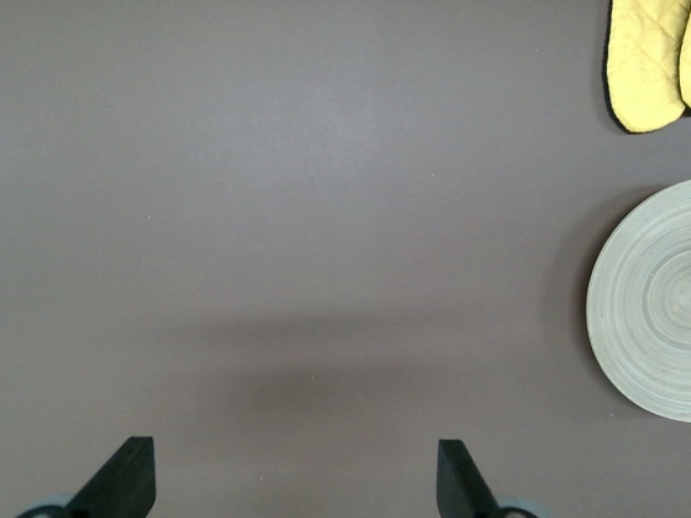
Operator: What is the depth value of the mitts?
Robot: 56.6 cm
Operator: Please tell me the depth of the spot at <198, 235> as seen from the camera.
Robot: 57.1 cm
